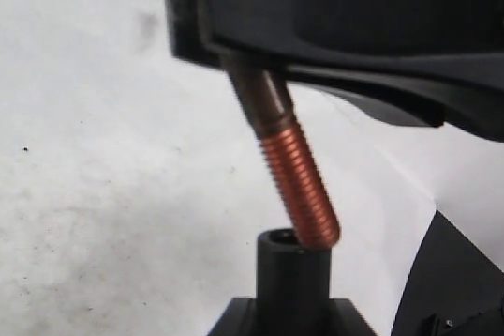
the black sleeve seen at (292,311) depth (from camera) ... 10 centimetres.
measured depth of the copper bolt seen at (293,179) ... 9 centimetres.
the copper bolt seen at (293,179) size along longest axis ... 4 centimetres.
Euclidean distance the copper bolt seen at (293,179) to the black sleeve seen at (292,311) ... 3 centimetres.
